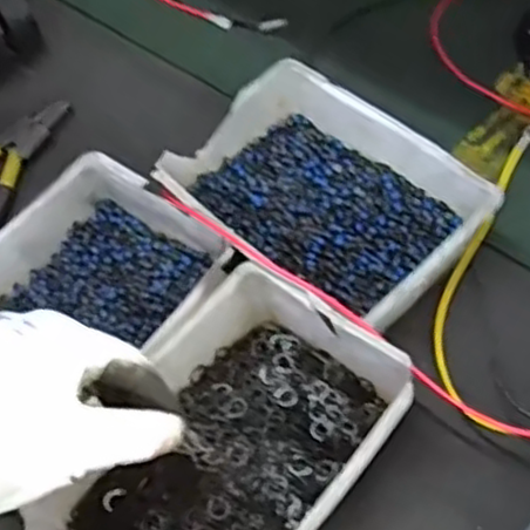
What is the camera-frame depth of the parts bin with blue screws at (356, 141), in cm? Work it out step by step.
Edges: (222, 119), (450, 268)
True size parallel to the image plane ≈ 18.7 cm
Size in the image = √((450 − 222)² + (268 − 119)²) = 272 px
Focal length ≈ 810 px
Depth = focal length × true size / size in the image = 810 × 18.7 / 272 = 55.7 cm
